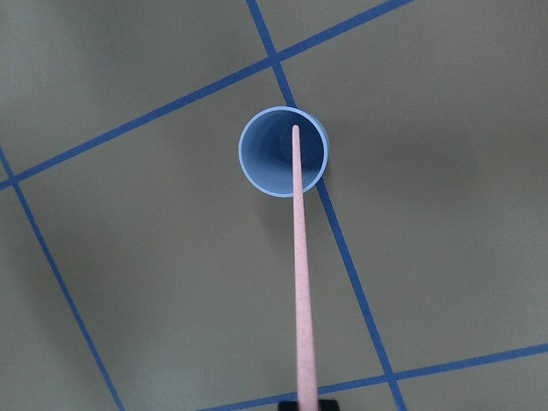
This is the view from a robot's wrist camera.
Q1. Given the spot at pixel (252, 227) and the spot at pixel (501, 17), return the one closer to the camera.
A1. The spot at pixel (501, 17), it seems.

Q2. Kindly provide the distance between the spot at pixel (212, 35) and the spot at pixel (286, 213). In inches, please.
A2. Just about 8.5in.

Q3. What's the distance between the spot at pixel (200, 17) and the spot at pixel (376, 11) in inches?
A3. Close to 7.4in.

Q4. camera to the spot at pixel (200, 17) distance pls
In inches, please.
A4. 17.6in.

